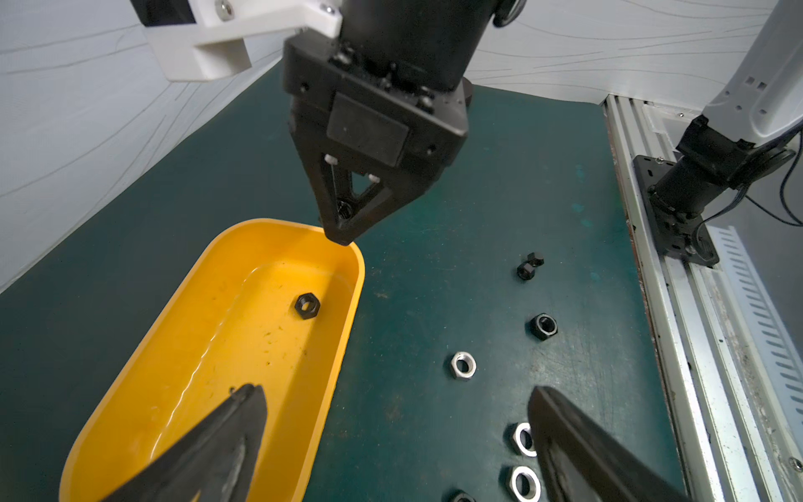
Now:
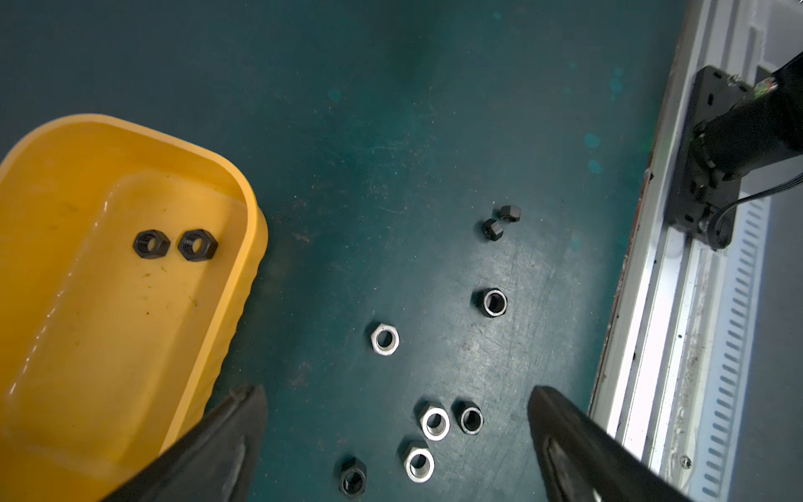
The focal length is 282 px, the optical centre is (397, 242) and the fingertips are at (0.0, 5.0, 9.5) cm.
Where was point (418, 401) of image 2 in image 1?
[506, 424]
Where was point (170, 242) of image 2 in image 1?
[285, 308]
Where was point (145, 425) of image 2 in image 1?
[265, 465]
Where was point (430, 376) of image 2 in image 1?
[510, 399]
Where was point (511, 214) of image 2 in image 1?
[537, 258]
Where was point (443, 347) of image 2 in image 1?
[514, 371]
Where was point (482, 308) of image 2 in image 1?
[537, 330]
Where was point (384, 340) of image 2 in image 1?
[462, 368]
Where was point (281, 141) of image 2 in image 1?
[359, 234]
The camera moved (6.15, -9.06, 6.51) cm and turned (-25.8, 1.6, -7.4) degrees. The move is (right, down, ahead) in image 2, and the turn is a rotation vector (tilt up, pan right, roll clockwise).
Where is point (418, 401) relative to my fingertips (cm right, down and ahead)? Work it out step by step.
In image 1: (506, 424)
Lens distortion: small
With the camera's turn undone = (506, 424) rotated by (25.8, -1.6, 7.4) degrees = (468, 286)
Parallax in y = 286 − 401 = -115 px
Pixels from centre = 286 − 242 = 44 px
Depth = (focal length × move down − pixels from centre × move ahead) / parallax = (282 × (-9.06) − 44 × 6.51) / (-115) = (-2554.92 − 286.44) / (-115) = -2841.36 / (-115) = 24.7 cm
Right of the camera ≈ 1.9 cm
Down from the camera ≈ 13.0 cm
Offset = (right, down, depth) − fingertips = (1.9, 13.0, 24.7) − (0.0, 5.0, 9.5) = (1.9, 8.0, 15.2) cm
Would closing now pinch that exact spot? no
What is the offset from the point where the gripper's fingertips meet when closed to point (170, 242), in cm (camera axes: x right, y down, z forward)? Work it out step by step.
In image 1: (285, 308)
Lens distortion: small
With the camera's turn undone = (285, 308) rotated by (25.8, -1.6, 7.4) degrees = (275, 163)
Parallax in x = 275 − 170 = 105 px
Pixels from centre = 275 − 397 = -122 px
Depth = (focal length × move right − pixels from centre × move ahead) / parallax = (282 × 6.15 − (-122) × 6.51) / 105 = (1734.3 − (-794.22)) / 105 = 2528.52 / 105 = 24.1 cm
Right of the camera = (x − centre x) × depth / focal length = (170 − 397) × 24.1 / 282 = -19.4 cm
Down from the camera = (y − centre y) × depth / focal length = (242 − 242) × 24.1 / 282 = 0.0 cm
Offset = (right, down, depth) − fingertips = (-19.4, 0.0, 24.1) − (0.0, 5.0, 9.5) = (-19.4, -5.0, 14.6) cm
Would closing now pinch that exact spot? no
